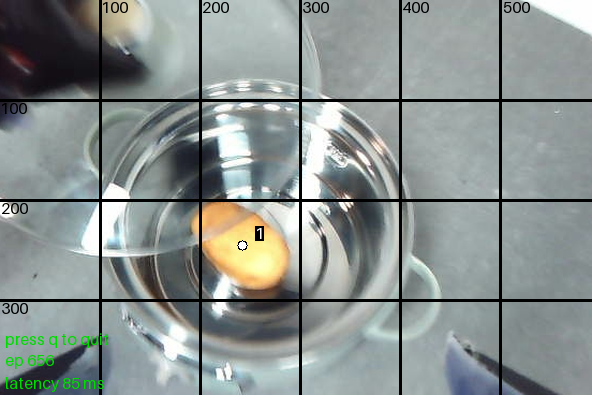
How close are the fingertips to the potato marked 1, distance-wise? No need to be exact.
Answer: Close to 259 millimeters.
